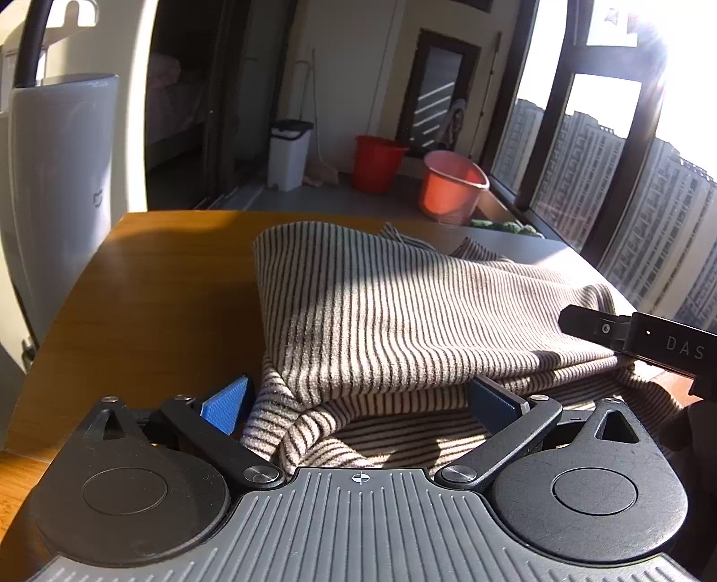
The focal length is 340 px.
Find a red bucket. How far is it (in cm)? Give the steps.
Position in the image: (379, 156)
Edge pixels: (354, 161), (398, 169)
Apparent size = sqrt((398 - 354)**2 + (169 - 161)**2) = 45 px
Actual size ~ 28.2 cm
Distance from the camera = focal length * actual size / apparent size = 340 * 28.2 / 45 = 213.1 cm
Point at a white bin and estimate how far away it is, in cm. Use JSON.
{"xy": [290, 134], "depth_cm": 166.2}
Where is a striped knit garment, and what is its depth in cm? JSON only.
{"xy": [379, 328], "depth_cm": 16.3}
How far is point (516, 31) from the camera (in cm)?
166.2
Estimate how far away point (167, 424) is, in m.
0.08
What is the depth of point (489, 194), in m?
2.02
